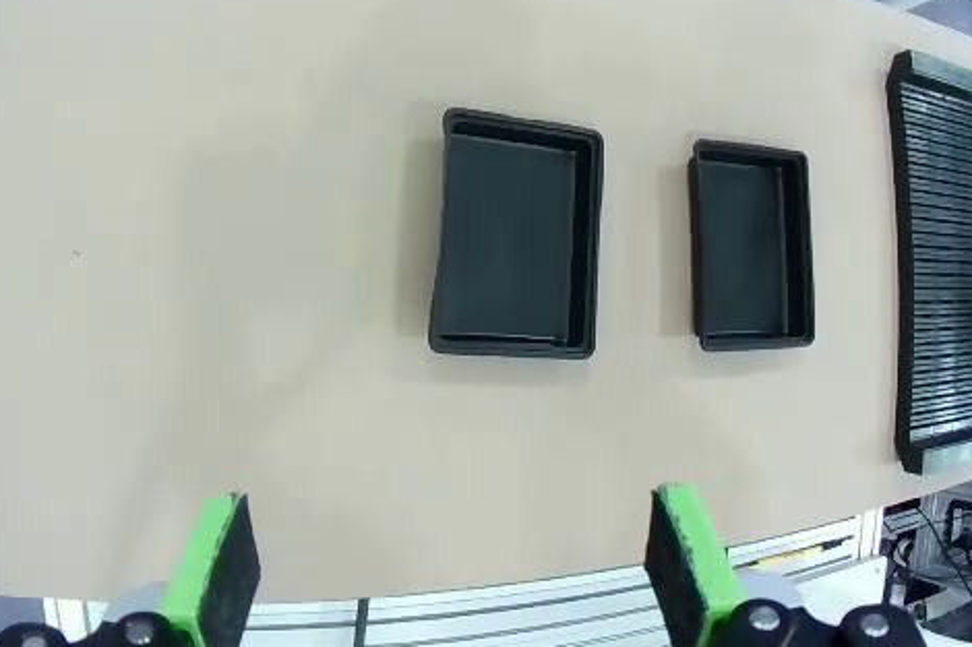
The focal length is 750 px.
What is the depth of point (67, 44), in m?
0.513
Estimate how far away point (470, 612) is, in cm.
72.9
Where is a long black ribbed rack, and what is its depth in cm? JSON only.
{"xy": [944, 251], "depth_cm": 73.9}
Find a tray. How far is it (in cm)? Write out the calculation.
Pixel: (522, 182)
Edges: (441, 231), (596, 238)
Apparent size = sqrt((596 - 441)^2 + (238 - 231)^2) = 155 px
Actual size: about 12.8 cm
Distance from the camera = focal length * actual size / apparent size = 750 * 12.8 / 155 = 61.9 cm
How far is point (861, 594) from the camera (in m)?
0.852
